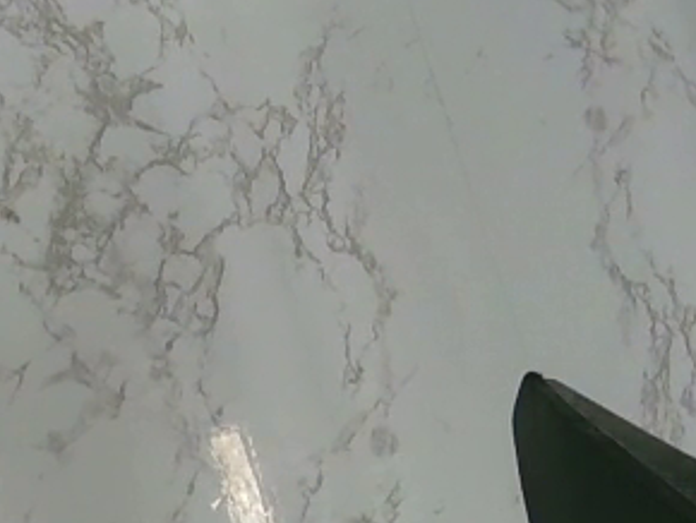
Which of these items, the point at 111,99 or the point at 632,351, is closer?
the point at 111,99

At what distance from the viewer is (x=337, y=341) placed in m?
0.40

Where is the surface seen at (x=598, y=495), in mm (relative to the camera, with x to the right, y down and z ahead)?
(30, 28, 116)

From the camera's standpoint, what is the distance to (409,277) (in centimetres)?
41.4

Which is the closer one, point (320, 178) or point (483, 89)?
point (320, 178)

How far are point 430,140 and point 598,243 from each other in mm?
96

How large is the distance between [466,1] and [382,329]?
0.544 feet

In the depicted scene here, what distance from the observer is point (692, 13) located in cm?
51.0

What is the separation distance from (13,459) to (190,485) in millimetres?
68

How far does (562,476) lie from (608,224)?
0.35 m

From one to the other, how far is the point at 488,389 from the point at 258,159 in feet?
0.47

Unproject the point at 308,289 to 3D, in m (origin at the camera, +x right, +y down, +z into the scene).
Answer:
(-0.017, 0.012, 0.394)

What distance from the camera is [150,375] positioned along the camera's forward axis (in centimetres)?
36.1

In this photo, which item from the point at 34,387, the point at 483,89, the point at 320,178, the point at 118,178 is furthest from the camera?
the point at 483,89

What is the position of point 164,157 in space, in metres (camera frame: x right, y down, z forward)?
(-0.076, -0.043, 0.381)

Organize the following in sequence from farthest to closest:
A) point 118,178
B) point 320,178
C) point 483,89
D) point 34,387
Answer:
point 483,89 → point 320,178 → point 118,178 → point 34,387

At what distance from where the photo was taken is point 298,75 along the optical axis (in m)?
0.41

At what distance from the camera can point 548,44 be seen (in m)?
0.47

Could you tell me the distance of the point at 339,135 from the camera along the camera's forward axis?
0.41 meters

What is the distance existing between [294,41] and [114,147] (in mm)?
96

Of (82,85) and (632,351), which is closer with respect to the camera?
(82,85)

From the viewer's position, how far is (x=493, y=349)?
42.3 cm

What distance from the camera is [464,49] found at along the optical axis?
0.45 m
